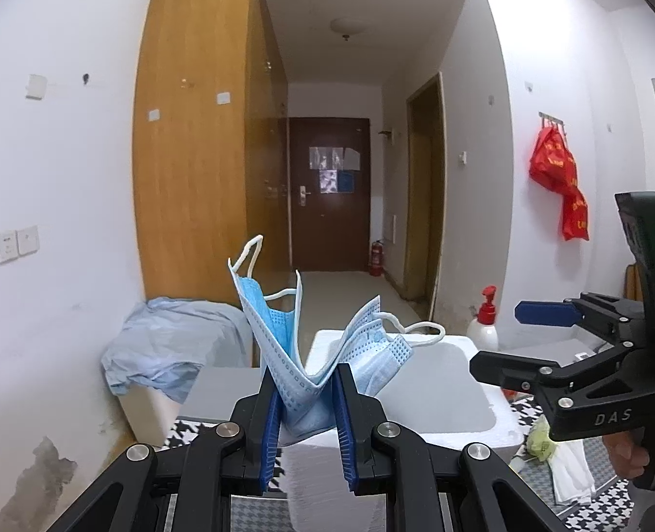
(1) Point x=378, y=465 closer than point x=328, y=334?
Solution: yes
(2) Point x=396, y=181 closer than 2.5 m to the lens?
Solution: no
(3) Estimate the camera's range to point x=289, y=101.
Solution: 3.47 m
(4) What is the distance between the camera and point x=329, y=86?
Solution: 3.44 m
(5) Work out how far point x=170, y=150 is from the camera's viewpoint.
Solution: 1.20 m
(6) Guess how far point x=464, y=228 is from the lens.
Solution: 1.76 m
